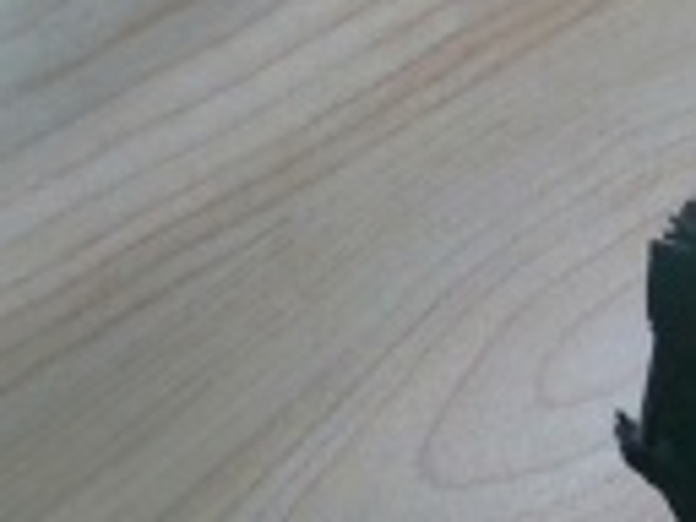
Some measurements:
depth to the point at column 551, row 497:
0.186 m
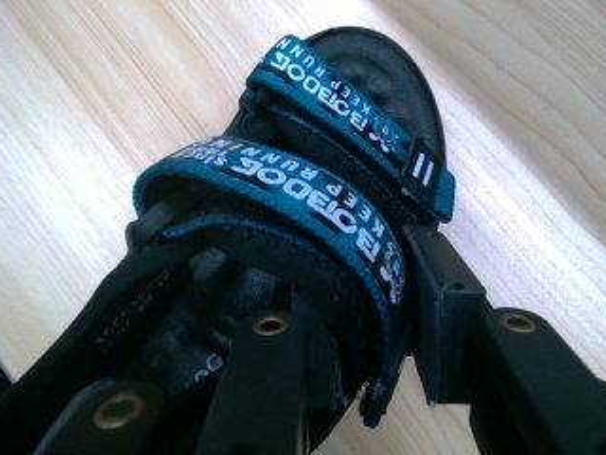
depth to the teal strap at pixel column 313, row 201:
0.080 m
